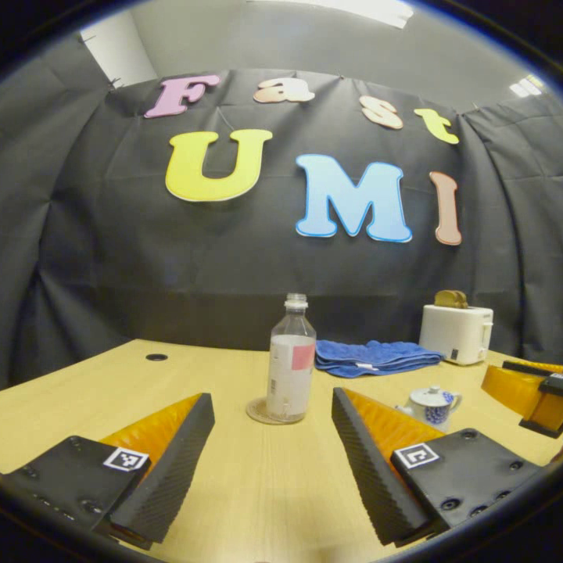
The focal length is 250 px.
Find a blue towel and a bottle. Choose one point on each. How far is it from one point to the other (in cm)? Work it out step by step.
Blue towel: pixel (381, 358), depth ≈ 56.9 cm
Bottle: pixel (294, 335), depth ≈ 32.3 cm
Gap in the image plane ≈ 29.2 cm
Depth gap = 56.9 − 32.3 = 24.6 cm
Total distance = √(gap in the image plane² + depth gap²) = √(29.2² + 24.6²) = 38.2 cm
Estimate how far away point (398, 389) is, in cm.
42.3
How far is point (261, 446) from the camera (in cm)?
25.7
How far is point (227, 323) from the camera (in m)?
0.725
